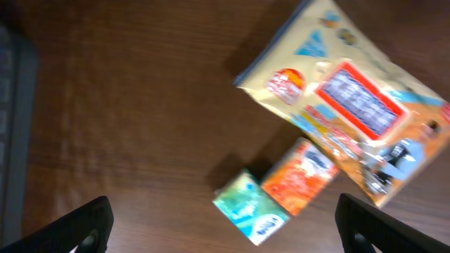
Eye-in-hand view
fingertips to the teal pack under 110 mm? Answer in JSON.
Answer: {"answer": false}
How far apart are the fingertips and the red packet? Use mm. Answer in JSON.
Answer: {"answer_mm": 181}
